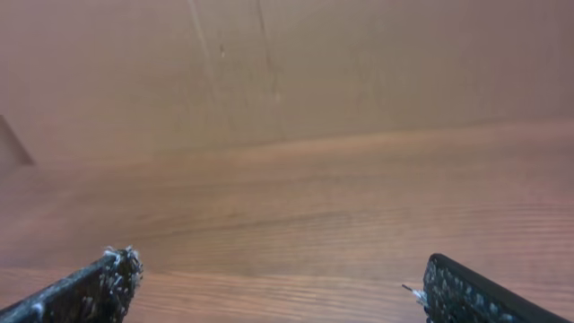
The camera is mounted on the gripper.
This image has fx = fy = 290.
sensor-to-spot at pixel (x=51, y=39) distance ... 68.2 centimetres
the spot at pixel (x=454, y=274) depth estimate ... 8.0 centimetres
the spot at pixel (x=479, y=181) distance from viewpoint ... 44.0 centimetres
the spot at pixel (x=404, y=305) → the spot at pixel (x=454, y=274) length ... 26.2 centimetres
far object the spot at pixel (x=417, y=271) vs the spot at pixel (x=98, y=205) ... the spot at pixel (x=98, y=205)
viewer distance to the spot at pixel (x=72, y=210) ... 61.0 centimetres
